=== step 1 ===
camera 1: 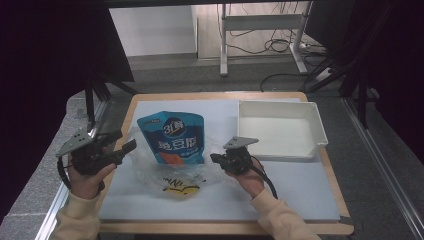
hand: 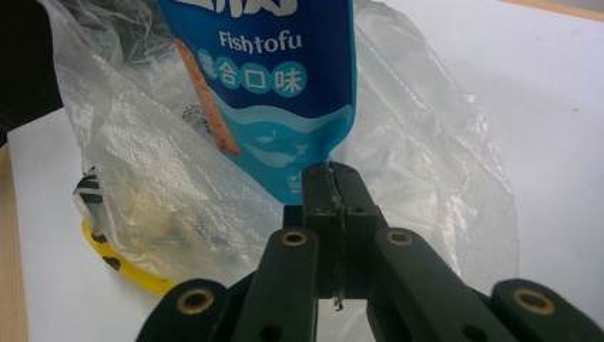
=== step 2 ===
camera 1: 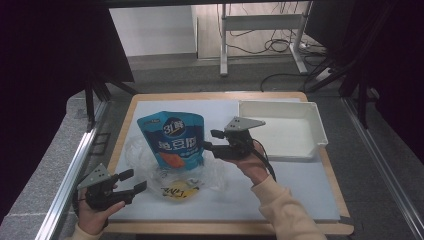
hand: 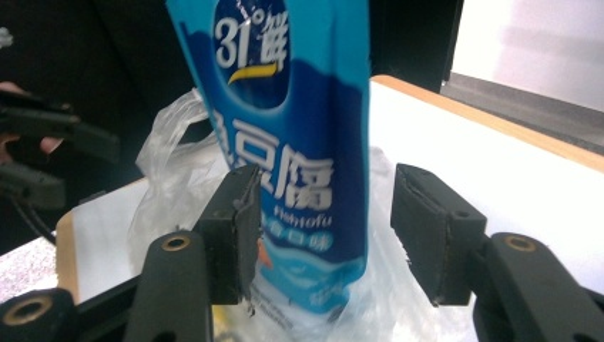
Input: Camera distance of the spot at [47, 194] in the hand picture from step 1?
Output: 10.2 in
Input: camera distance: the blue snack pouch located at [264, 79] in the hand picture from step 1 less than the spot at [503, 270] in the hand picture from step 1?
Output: Yes
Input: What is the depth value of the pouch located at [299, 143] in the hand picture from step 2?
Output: 6.1 in
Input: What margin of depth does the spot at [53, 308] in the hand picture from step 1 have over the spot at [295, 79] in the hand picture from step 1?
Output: 2.4 in
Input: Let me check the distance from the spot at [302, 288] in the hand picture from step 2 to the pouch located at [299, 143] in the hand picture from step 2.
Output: 4.9 in
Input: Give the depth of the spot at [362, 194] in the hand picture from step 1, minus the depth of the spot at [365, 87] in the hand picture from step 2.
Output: -1.5 in
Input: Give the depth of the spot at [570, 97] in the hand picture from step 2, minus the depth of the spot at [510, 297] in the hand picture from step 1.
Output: 52.2 in
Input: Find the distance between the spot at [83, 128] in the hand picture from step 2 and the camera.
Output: 10.5 in
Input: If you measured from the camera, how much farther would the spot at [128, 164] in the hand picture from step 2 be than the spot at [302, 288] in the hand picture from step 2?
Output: 36.0 in
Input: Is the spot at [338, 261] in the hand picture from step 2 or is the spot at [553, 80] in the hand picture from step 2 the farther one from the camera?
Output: The spot at [553, 80] in the hand picture from step 2
